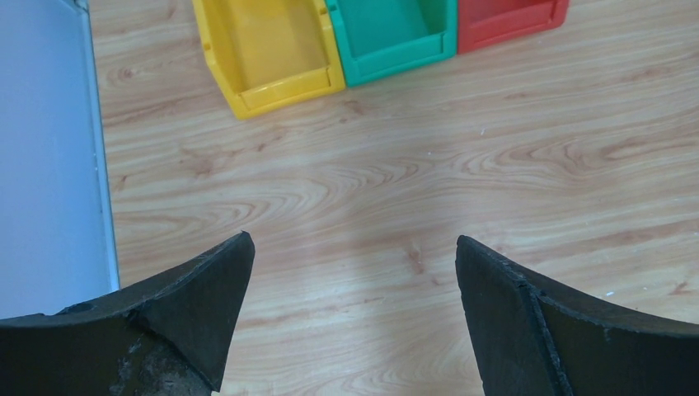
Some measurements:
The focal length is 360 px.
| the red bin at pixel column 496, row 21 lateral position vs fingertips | 14.5 centimeters to the right |
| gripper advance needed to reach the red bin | 29.2 centimeters |
